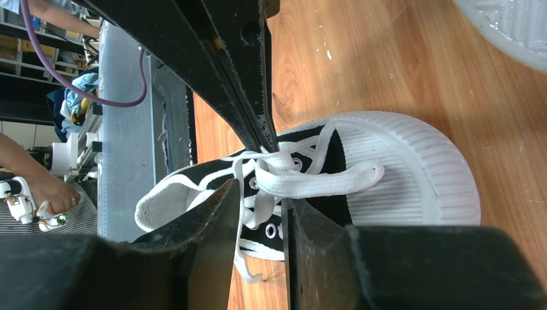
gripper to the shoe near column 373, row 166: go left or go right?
right

